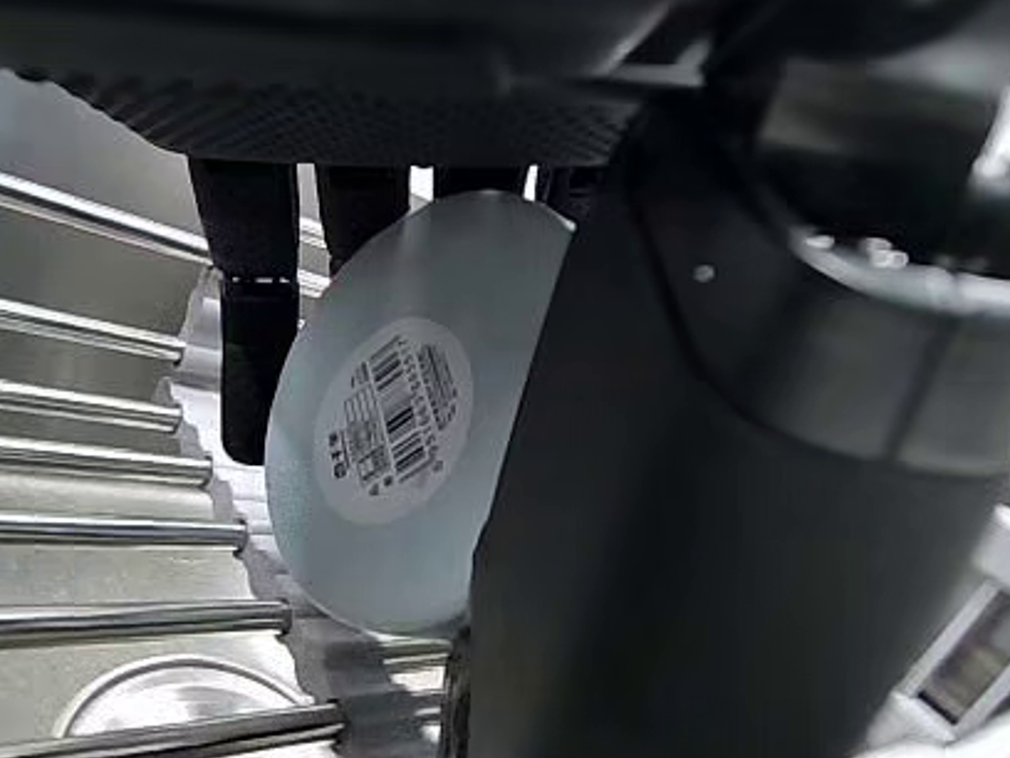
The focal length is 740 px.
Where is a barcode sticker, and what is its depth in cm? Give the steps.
Pixel: (399, 405)
Endpoints: (354, 521), (433, 323)
Apparent size = √((433 - 354)² + (521 - 323)²) = 213 px
Physical size ≈ 3.1 cm
Distance from the camera = focal length × physical size / apparent size = 740 × 3.1 / 213 = 10.8 cm
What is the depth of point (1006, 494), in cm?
4.9
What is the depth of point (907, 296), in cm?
4.2
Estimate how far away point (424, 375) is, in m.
0.105
